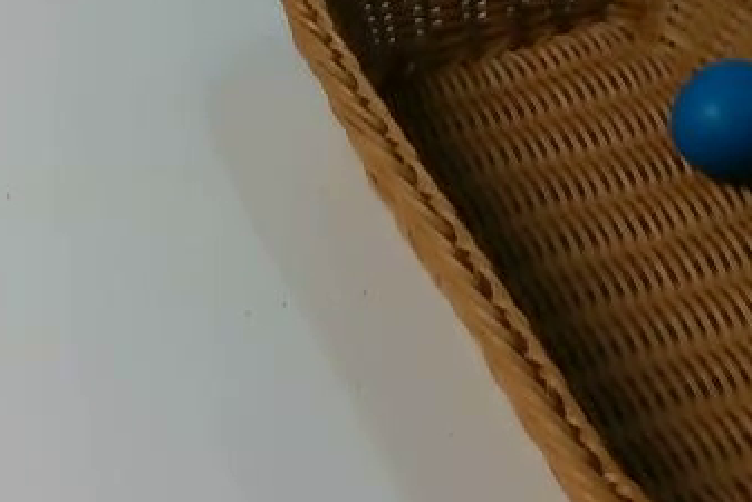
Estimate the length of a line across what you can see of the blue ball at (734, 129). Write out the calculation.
True span ~ 4.4 cm
Edges: (734, 61), (734, 179)
Span in the image = 179 - 61 = 118 px
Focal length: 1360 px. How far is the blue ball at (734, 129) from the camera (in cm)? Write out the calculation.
Distance = focal length * true span / span in the image = 1360 * 4.4 / 118 = 50.7 cm
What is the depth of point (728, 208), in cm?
52.1
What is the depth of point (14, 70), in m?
0.581
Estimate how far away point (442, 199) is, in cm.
44.8
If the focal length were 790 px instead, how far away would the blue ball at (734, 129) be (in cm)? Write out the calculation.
Distance = focal length * true span / span in the image = 790 * 4.4 / 118 = 29.5 cm
